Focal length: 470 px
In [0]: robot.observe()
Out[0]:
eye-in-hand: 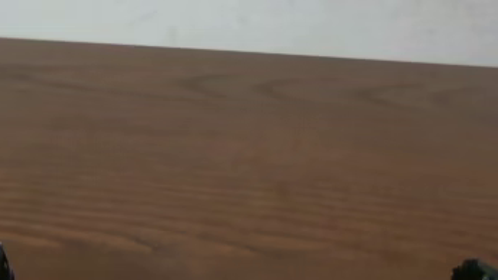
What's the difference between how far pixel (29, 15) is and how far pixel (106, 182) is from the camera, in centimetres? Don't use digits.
Twenty centimetres
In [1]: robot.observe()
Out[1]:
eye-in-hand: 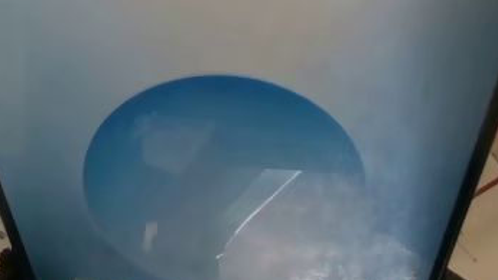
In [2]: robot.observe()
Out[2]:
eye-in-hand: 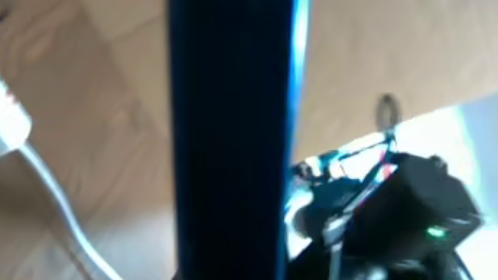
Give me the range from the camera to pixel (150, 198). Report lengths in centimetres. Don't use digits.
Eighty-seven centimetres
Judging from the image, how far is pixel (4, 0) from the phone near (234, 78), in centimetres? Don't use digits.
Seventy-four centimetres
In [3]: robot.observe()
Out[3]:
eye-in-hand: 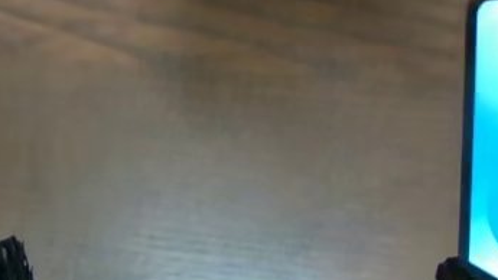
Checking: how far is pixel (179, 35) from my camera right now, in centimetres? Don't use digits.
Twenty-four centimetres
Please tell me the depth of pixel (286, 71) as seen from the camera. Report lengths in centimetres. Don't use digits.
Twenty-four centimetres
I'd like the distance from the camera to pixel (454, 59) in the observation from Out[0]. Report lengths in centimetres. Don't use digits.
Sixty-three centimetres
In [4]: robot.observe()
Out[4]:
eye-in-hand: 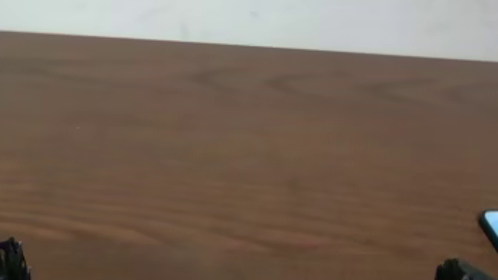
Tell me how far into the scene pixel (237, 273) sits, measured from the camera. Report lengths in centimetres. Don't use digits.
Thirty-one centimetres
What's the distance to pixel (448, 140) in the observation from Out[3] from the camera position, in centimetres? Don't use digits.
Twenty-four centimetres
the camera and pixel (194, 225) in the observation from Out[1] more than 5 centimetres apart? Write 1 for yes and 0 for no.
1
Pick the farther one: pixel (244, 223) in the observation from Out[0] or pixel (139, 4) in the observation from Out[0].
Pixel (139, 4) in the observation from Out[0]
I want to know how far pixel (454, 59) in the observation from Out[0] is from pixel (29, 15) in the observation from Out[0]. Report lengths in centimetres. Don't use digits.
Fifty-six centimetres
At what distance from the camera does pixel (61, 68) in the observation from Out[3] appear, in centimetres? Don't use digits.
Twenty-four centimetres
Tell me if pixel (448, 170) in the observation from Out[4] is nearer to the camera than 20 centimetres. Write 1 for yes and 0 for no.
0
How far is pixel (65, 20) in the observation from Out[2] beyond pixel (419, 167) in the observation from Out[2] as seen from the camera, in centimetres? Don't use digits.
Forty-nine centimetres
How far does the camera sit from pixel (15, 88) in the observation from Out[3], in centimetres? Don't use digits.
Twenty-four centimetres
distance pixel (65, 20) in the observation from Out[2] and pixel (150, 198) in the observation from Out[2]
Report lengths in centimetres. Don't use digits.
Thirty-five centimetres
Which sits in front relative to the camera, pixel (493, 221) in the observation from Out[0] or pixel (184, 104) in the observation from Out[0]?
Pixel (493, 221) in the observation from Out[0]
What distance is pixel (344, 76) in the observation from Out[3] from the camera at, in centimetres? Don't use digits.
Twenty-four centimetres
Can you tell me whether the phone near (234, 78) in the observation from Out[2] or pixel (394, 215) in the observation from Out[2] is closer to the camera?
The phone near (234, 78) in the observation from Out[2]
